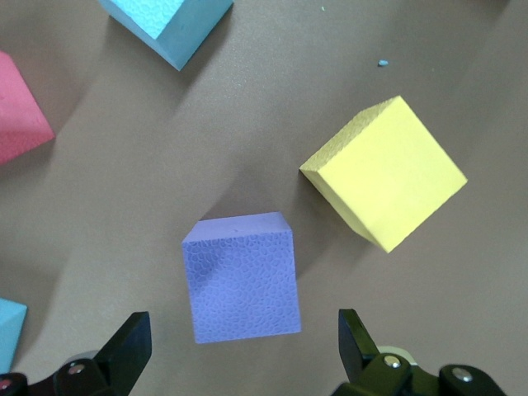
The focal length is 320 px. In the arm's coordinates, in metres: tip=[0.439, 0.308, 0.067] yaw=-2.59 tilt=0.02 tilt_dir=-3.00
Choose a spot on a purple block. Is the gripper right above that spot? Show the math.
Purple block: pixel (239, 260)
Where the gripper would land: (245, 303)
Error right in the picture ≈ -0.004 m
Error up in the picture ≈ 0.025 m
Picture right, in the arm's axes = (cos(yaw), sin(yaw)) = (cos(-2.59), sin(-2.59)) = (-0.852, -0.524)
Picture up, in the arm's axes = (-sin(yaw), cos(yaw)) = (0.524, -0.852)
Move = error right * picture right + error up * picture up = -0.004 * (-0.852, -0.524) + 0.025 * (0.524, -0.852) = (0.017, -0.019) m
Target = tip + move = (0.439, 0.308) + (0.017, -0.019) = (0.456, 0.289) m
Distance to move = sqrt(0.017^2 + (-0.019)^2) = 0.025 m
Lined up (within 0.02 m)? 0.025 >= 0.02, so no
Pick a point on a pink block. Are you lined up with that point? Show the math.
Pink block: pixel (25, 127)
Where the gripper would land: (245, 303)
Error right in the picture ≈ -0.131 m
Error up in the picture ≈ 0.100 m
Picture right, in the arm's axes = (cos(yaw), sin(yaw)) = (cos(-2.59), sin(-2.59)) = (-0.852, -0.524)
Picture up, in the arm's axes = (-sin(yaw), cos(yaw)) = (0.524, -0.852)
Move = error right * picture right + error up * picture up = -0.131 * (-0.852, -0.524) + 0.100 * (0.524, -0.852) = (0.164, -0.017) m
Target = tip + move = (0.439, 0.308) + (0.164, -0.017) = (0.603, 0.291) m
Distance to move = sqrt(0.164^2 + (-0.017)^2) = 0.165 m
Lined up (within 0.02 m)? 0.165 >= 0.02, so no
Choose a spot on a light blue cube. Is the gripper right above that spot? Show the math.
Light blue cube: pixel (173, 26)
Where the gripper would land: (245, 303)
Error right in the picture ≈ -0.036 m
Error up in the picture ≈ 0.148 m
Picture right, in the arm's axes = (cos(yaw), sin(yaw)) = (cos(-2.59), sin(-2.59)) = (-0.852, -0.524)
Picture up, in the arm's axes = (-sin(yaw), cos(yaw)) = (0.524, -0.852)
Move = error right * picture right + error up * picture up = -0.036 * (-0.852, -0.524) + 0.148 * (0.524, -0.852) = (0.108, -0.107) m
Target = tip + move = (0.439, 0.308) + (0.108, -0.107) = (0.547, 0.201) m
Distance to move = sqrt(0.108^2 + (-0.107)^2) = 0.152 m
Lined up (within 0.02 m)? 0.152 >= 0.02, so no
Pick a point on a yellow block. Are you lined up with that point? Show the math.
Yellow block: pixel (384, 172)
Where the gripper would land: (245, 303)
Error right in the picture ≈ 0.075 m
Error up in the picture ≈ 0.072 m
Picture right, in the arm's axes = (cos(yaw), sin(yaw)) = (cos(-2.59), sin(-2.59)) = (-0.852, -0.524)
Picture up, in the arm's axes = (-sin(yaw), cos(yaw)) = (0.524, -0.852)
Move = error right * picture right + error up * picture up = 0.075 * (-0.852, -0.524) + 0.072 * (0.524, -0.852) = (-0.026, -0.101) m
Target = tip + move = (0.439, 0.308) + (-0.026, -0.101) = (0.413, 0.207) m
Distance to move = sqrt((-0.026)^2 + (-0.101)^2) = 0.104 m
Lined up (within 0.02 m)? 0.104 >= 0.02, so no
